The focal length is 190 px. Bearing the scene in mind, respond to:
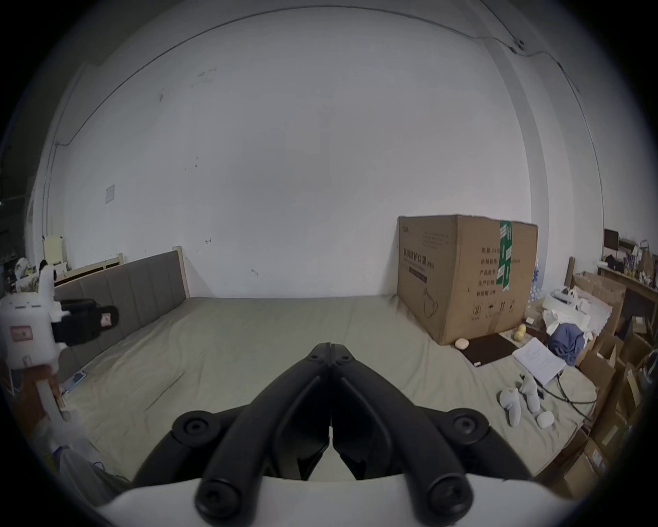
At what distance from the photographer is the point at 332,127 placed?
102.8cm

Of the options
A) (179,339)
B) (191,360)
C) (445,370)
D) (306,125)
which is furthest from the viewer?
(306,125)

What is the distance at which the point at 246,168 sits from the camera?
1078mm

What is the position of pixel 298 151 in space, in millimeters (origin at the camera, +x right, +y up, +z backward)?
(-187, 688, -1063)

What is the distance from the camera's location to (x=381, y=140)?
1.04 metres

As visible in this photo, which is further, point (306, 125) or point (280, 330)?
point (306, 125)

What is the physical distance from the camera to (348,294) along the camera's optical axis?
1249 mm

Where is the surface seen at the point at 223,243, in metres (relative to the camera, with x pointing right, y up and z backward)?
(-0.698, 0.137, -1.176)

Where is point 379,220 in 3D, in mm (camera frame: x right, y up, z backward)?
(310, 268, -1155)

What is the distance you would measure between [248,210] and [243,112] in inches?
28.16

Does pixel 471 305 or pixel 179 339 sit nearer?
pixel 471 305

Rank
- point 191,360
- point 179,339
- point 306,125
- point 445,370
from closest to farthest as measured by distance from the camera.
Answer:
point 445,370
point 191,360
point 179,339
point 306,125

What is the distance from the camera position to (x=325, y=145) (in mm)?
1055

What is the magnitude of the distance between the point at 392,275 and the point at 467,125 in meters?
1.31

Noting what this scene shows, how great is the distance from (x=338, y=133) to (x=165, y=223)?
140.7 cm

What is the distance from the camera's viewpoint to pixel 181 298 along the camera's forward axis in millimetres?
1129

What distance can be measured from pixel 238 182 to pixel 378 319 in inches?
45.49

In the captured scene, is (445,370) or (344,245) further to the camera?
(344,245)

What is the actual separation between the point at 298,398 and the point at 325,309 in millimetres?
999

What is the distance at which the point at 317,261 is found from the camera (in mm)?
1205

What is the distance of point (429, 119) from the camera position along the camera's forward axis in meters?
0.99

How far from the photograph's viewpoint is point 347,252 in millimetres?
1196

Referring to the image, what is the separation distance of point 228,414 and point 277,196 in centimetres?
119.8
